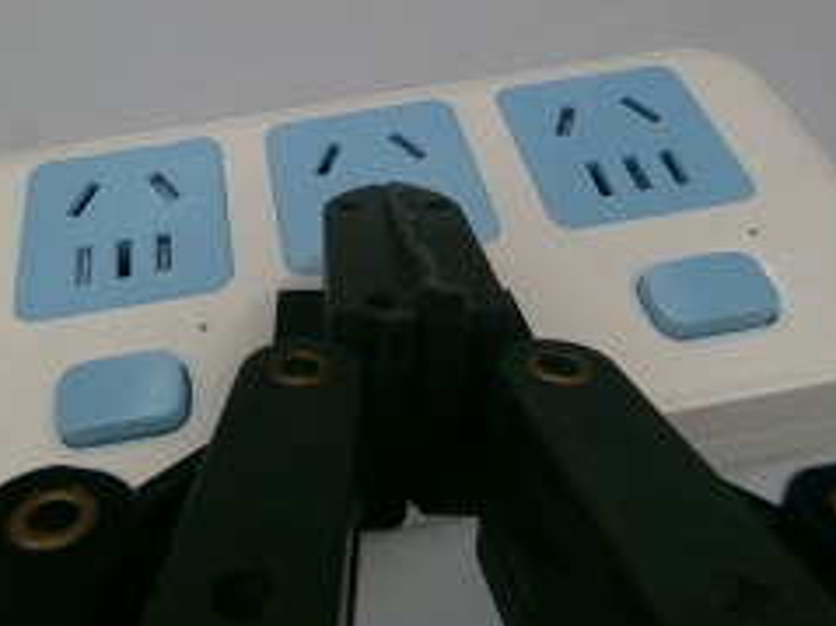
Input: If the power strip were pushed straight away from the blue switch button at [711, 295], which way would it move from the camera's view, right or left?
A) left
B) right
Output: A)
Input: Sweeping your eyes across from the right edge, would the power strip be seen before or after the midpoint?
A) before
B) after
Output: B)
